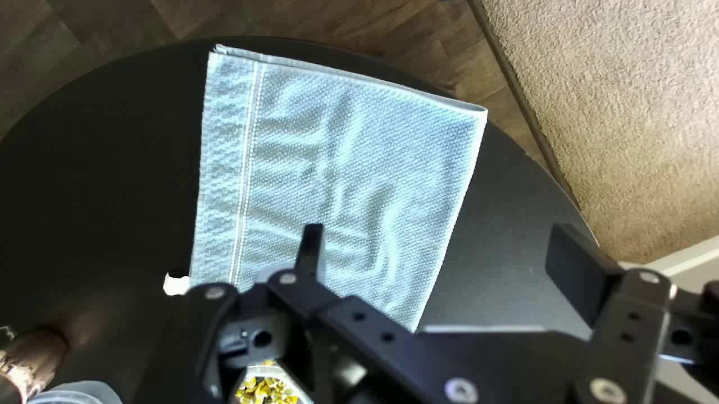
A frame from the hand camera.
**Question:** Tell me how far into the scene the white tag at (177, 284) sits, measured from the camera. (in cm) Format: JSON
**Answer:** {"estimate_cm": 61.1}

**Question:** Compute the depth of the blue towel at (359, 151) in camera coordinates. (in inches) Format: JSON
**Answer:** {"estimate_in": 19.9}

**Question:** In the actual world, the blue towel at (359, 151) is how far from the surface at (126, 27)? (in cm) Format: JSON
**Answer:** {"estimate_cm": 94.4}

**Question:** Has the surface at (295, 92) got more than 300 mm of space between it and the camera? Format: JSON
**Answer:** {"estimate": true}

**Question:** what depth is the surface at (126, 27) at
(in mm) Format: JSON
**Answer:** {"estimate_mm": 1091}

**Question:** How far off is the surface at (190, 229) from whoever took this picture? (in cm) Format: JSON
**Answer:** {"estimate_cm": 57.8}

